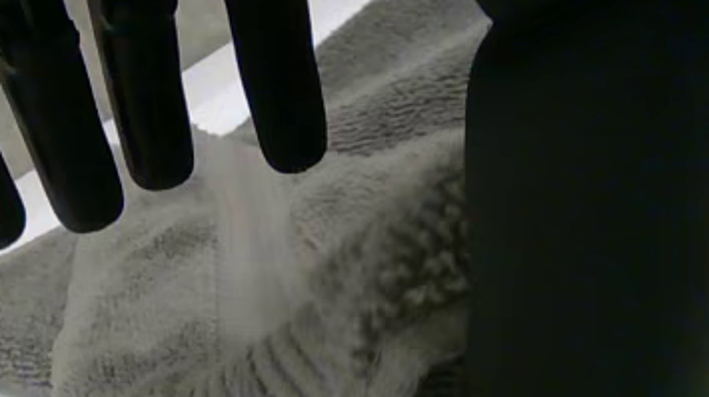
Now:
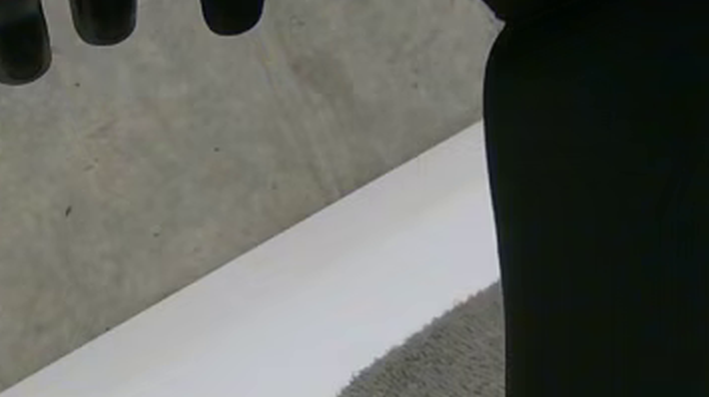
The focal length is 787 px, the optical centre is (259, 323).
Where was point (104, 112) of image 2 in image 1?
out of view
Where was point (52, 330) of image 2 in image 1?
out of view
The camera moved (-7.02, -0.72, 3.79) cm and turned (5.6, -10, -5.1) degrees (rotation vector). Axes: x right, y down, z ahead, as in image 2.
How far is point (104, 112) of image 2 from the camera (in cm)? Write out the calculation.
In image 1: out of view, so can't triangulate
Depth: about 61.1 cm
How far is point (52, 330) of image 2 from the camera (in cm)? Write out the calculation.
In image 1: out of view, so can't triangulate
Depth: about 63.0 cm
